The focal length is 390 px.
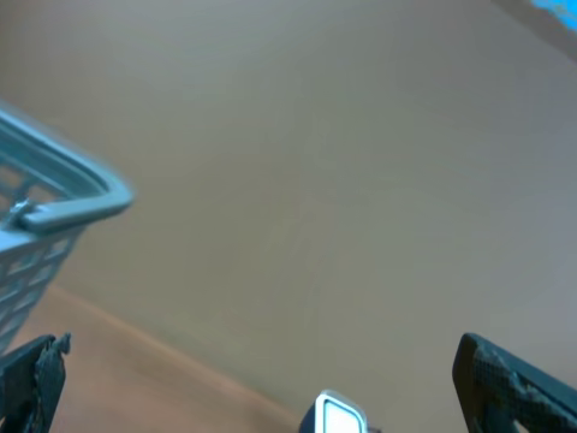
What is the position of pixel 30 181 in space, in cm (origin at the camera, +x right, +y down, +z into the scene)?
(-22.7, -3.1, 32.5)

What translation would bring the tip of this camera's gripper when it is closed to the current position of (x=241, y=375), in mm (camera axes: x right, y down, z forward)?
(-78, 254, 602)

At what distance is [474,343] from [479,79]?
64.4 cm

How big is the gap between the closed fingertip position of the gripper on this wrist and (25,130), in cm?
34.1

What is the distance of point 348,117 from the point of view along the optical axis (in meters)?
0.63

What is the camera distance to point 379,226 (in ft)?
2.19

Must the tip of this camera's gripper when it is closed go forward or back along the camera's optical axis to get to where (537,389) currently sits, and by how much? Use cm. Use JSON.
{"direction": "back", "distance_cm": 2.4}

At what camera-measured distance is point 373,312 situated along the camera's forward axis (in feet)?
2.28

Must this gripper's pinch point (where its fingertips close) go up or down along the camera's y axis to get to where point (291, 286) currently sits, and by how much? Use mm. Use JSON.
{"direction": "down", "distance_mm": 88}

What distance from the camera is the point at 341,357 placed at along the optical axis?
705mm

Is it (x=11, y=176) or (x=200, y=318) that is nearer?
(x=11, y=176)

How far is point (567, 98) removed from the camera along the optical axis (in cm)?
64.4

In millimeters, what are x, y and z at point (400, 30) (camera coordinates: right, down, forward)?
(171, -284, 608)

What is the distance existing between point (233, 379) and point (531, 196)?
0.60 metres

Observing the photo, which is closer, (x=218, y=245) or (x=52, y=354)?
(x=52, y=354)

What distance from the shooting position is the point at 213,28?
59.1cm

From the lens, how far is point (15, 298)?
241mm

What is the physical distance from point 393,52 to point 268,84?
19.9cm

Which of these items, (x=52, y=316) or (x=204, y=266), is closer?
(x=52, y=316)

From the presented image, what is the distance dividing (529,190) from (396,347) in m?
0.35

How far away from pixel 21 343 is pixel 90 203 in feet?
1.22

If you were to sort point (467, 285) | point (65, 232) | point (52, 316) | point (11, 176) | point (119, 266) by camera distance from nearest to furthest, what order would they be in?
point (65, 232) < point (11, 176) < point (52, 316) < point (119, 266) < point (467, 285)

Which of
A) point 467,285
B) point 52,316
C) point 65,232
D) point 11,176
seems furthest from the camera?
point 467,285

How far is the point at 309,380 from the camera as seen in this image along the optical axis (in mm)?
708

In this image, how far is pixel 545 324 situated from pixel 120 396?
0.71 meters

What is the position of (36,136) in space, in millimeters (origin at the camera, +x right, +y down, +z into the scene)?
(-223, -71, 327)

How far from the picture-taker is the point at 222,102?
614 mm
